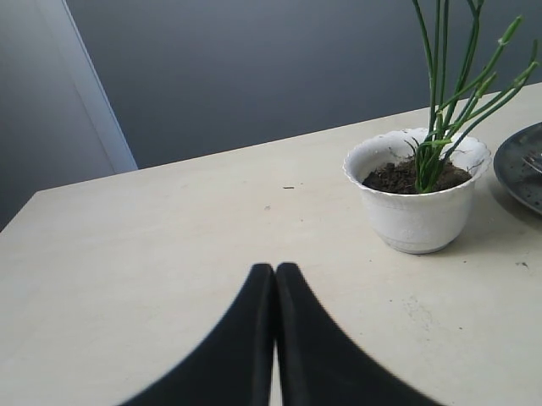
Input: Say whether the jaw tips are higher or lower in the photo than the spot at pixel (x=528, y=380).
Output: Higher.
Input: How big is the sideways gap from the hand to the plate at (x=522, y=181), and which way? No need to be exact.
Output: Right by 27cm.
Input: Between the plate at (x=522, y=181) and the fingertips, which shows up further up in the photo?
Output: The plate at (x=522, y=181).
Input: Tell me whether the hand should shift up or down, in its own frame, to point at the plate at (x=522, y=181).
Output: Down.
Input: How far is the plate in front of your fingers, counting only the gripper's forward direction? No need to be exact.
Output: 33cm.
